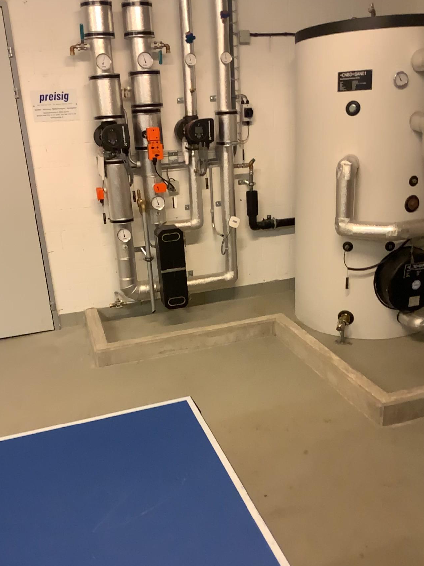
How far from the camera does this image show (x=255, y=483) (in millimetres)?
2258

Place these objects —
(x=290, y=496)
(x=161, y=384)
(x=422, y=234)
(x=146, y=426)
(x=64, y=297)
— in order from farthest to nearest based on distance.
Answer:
(x=64, y=297)
(x=422, y=234)
(x=161, y=384)
(x=290, y=496)
(x=146, y=426)

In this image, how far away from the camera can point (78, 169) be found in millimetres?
3774

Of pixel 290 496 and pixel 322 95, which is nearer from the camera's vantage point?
pixel 290 496

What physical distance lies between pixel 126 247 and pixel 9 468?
2.77m

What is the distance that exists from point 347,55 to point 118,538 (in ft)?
9.60

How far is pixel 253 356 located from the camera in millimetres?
3413

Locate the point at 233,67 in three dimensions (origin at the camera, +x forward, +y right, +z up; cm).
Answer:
(384, 15, 156)

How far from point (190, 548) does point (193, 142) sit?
10.6 ft

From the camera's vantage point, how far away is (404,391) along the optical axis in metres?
2.69

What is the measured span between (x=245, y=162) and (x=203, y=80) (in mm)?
693

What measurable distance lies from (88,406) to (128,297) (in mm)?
1267

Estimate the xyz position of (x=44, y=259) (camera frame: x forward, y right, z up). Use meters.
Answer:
(3.85, -1.23, 0.17)

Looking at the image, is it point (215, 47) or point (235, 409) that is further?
point (215, 47)

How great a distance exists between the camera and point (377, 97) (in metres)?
3.12

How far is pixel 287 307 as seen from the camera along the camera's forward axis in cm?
419

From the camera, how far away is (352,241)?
3.43m

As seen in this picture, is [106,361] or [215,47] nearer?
[106,361]

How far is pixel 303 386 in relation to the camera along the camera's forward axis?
9.96 feet

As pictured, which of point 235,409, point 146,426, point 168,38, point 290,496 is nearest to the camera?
point 146,426

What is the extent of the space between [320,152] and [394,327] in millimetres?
1245

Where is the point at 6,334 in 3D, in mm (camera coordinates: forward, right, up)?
(3918, -1526, -382)

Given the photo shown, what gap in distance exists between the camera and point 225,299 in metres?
4.28
